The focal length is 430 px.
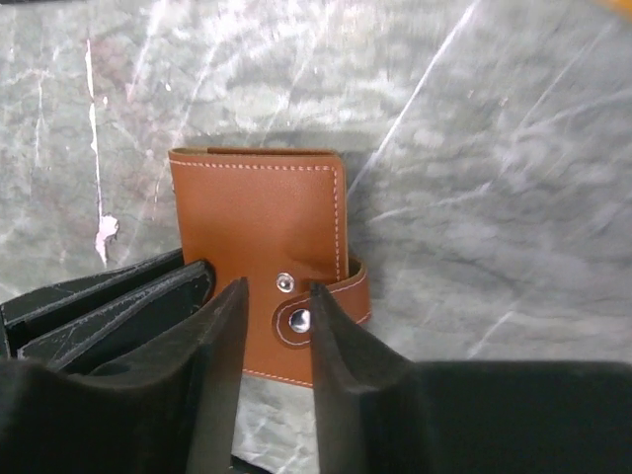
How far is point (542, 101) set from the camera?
13.7 centimetres

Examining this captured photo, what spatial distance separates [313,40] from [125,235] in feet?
0.45

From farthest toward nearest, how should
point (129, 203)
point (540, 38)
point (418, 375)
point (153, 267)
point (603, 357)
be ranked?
point (129, 203) > point (153, 267) > point (603, 357) > point (540, 38) > point (418, 375)

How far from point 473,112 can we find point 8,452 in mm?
148

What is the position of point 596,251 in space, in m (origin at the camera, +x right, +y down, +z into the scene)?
(0.094, 0.005, 0.148)

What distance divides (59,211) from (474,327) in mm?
218

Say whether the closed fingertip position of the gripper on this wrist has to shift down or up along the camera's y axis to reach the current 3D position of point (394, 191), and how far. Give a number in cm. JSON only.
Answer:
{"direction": "up", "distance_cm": 3.5}

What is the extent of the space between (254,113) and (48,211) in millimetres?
145

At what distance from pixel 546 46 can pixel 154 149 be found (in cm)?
15.7

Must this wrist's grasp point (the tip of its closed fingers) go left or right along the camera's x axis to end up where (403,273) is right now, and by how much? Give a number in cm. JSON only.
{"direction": "right", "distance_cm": 4.9}

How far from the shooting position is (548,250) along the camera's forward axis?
0.15m

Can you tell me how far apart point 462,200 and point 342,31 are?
2.87 inches

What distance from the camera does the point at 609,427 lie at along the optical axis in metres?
0.03

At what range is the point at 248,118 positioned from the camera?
6.75 inches

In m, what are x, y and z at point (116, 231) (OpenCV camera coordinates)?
(-0.106, -0.003, 0.220)

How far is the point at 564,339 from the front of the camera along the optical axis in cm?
16.3

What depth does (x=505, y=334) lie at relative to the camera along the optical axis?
0.555 ft

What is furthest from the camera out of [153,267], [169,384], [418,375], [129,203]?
[129,203]

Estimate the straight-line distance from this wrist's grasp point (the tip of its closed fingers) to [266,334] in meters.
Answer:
0.05

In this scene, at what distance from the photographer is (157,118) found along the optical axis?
0.19 m

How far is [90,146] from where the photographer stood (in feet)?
0.67

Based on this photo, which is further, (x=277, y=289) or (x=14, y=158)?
(x=14, y=158)

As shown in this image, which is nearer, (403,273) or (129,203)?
(403,273)

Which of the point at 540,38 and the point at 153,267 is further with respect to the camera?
the point at 153,267

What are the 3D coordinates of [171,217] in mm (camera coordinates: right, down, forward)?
(-70, -9, 204)

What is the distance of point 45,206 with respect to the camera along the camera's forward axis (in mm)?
232

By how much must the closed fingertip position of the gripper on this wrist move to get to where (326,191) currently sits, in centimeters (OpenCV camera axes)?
(1.7, -3.4, 0.3)
